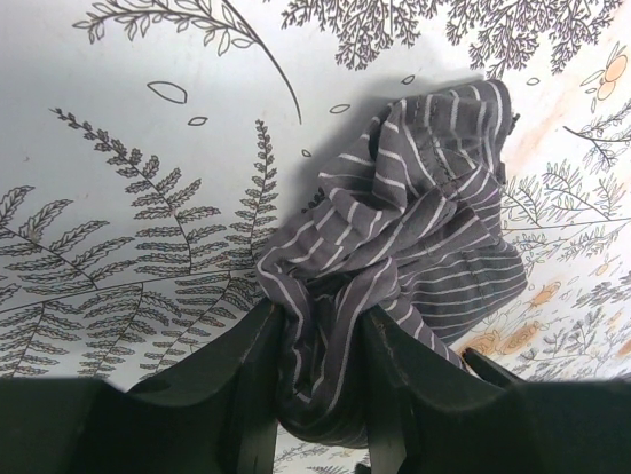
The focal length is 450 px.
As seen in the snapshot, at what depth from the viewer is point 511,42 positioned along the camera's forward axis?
0.131 meters

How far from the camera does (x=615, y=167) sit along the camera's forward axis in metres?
0.201

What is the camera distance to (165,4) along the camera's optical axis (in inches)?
3.48

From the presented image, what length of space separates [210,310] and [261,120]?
0.211 ft

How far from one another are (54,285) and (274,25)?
0.274 ft

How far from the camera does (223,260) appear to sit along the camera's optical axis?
0.134 m

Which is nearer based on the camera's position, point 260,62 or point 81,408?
point 81,408

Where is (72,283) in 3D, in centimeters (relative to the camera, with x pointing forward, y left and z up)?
(11.6, 6.3, -1.2)

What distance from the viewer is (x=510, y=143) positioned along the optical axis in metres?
0.158

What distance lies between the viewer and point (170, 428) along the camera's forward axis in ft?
0.151

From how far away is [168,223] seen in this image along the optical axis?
118mm

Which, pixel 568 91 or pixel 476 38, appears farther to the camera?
pixel 568 91

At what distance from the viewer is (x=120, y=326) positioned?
0.432ft

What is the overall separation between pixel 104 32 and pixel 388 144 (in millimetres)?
70

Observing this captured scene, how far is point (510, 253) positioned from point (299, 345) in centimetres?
8.7

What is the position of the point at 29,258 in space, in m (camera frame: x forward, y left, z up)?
(0.107, 0.068, -0.005)

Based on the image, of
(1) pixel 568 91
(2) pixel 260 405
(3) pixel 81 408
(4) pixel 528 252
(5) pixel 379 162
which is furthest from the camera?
(4) pixel 528 252

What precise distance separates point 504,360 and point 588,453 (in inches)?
11.26

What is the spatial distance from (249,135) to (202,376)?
0.060m

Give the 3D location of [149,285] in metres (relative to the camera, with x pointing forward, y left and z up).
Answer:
(0.127, 0.047, -0.014)

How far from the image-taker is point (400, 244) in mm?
131

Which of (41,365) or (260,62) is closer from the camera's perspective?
(260,62)

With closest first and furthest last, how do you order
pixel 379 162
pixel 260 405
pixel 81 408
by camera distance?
pixel 81 408
pixel 260 405
pixel 379 162
